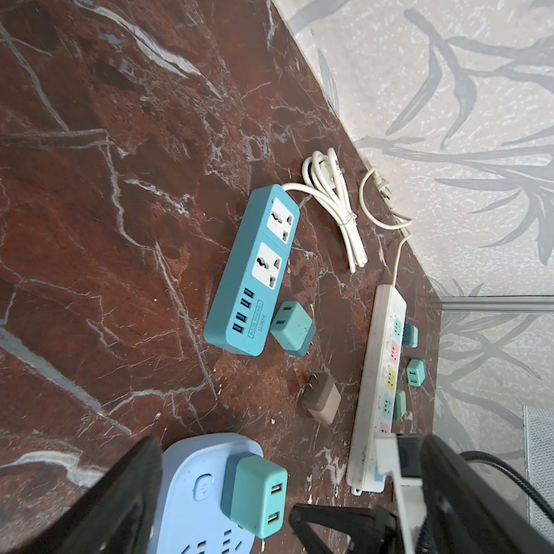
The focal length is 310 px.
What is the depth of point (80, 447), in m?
0.202
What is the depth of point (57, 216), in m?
0.199
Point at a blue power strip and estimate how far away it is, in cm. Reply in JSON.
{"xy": [242, 310], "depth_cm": 27.6}
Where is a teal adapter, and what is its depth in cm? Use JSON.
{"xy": [254, 497], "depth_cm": 24.5}
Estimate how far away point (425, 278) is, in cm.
81.0
